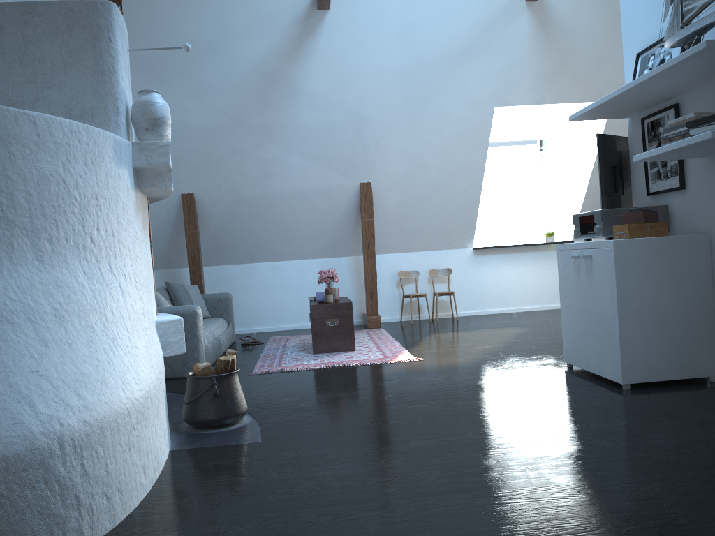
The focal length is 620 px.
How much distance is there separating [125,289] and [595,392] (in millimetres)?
2768

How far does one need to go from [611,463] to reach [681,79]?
7.61ft

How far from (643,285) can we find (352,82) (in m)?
4.22

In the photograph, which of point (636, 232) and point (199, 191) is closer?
point (636, 232)

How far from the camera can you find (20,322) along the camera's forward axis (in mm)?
2220

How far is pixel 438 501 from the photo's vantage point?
2.29 m

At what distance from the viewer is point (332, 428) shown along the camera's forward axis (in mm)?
3377

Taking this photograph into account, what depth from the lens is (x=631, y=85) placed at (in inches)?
146

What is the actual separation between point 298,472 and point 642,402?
6.60ft

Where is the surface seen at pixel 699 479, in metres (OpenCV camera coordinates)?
(1.28, 0.79, 2.32)

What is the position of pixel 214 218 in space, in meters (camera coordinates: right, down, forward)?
(-1.83, -0.63, 7.94)

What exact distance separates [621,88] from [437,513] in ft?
9.55

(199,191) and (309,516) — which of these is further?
(199,191)

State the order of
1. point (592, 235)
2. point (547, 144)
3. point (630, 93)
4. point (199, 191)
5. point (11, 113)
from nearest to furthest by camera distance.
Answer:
1. point (11, 113)
2. point (630, 93)
3. point (592, 235)
4. point (199, 191)
5. point (547, 144)

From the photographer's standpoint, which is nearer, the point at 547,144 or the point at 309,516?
the point at 309,516

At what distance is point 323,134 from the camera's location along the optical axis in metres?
7.30

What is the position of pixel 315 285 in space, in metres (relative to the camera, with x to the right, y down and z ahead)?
(-0.58, 0.24, 8.56)

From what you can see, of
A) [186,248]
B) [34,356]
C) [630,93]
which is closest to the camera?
[34,356]

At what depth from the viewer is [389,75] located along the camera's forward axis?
6.91 m

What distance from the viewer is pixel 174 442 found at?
11.0 ft

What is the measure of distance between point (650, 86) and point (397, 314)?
536 cm

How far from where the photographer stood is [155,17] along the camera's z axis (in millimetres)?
6239

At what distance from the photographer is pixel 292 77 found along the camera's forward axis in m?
6.80
